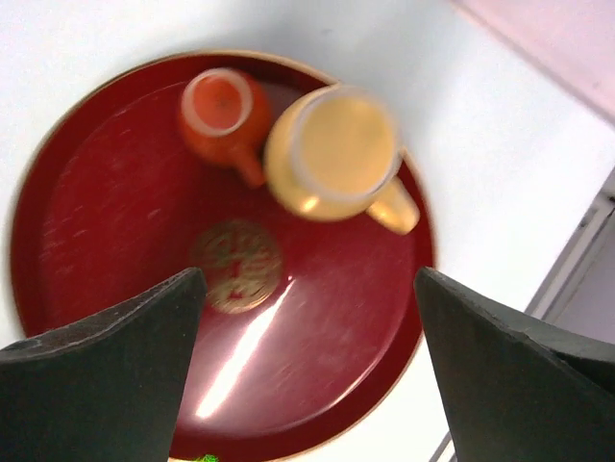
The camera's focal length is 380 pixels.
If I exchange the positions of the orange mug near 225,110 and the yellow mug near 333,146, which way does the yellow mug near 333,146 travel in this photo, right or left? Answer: left
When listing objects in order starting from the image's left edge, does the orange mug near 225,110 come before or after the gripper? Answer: before
